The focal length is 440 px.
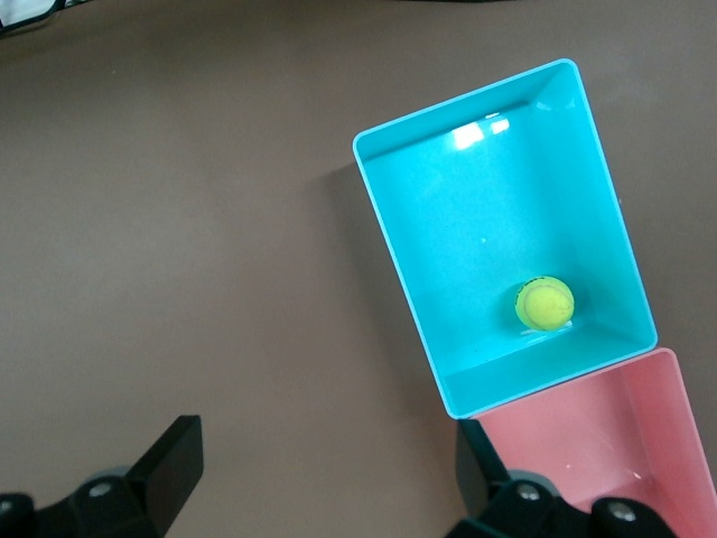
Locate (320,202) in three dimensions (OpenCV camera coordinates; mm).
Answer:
(-50, -85, 539)

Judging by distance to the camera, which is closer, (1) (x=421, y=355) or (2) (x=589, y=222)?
(2) (x=589, y=222)

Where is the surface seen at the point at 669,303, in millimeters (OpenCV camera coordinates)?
(403, 42, 562)

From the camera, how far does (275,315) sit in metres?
0.55

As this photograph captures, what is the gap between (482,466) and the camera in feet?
0.38

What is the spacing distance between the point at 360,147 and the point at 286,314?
0.23 m

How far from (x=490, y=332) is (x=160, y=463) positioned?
0.50m

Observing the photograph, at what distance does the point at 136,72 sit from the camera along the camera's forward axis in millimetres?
520

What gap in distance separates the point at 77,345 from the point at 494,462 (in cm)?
58.8

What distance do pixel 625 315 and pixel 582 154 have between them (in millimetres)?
194

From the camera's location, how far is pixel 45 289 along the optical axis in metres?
0.54

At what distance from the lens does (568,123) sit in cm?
47.9

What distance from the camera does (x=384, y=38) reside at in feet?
1.72

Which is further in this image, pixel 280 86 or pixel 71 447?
pixel 71 447

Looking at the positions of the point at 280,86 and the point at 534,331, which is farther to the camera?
the point at 534,331

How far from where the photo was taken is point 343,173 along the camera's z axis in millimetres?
536

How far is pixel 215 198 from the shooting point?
53.5 cm

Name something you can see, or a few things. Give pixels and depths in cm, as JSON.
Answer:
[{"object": "pink bin", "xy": [627, 438], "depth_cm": 57.8}, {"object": "blue bin", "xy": [392, 213], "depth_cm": 54.4}, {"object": "tennis ball", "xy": [546, 304], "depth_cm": 50.0}]
